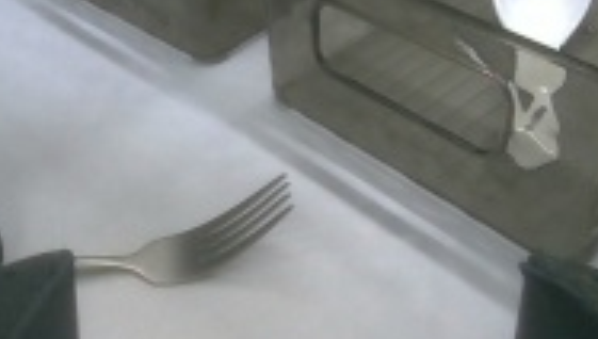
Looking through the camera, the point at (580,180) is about 21.1 centimetres away.
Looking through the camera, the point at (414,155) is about 26.2 centimetres away.
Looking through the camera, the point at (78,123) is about 31.2 centimetres away.
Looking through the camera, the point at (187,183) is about 27.9 centimetres away.
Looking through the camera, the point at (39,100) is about 32.5 centimetres away.
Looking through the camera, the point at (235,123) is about 30.5 centimetres away.
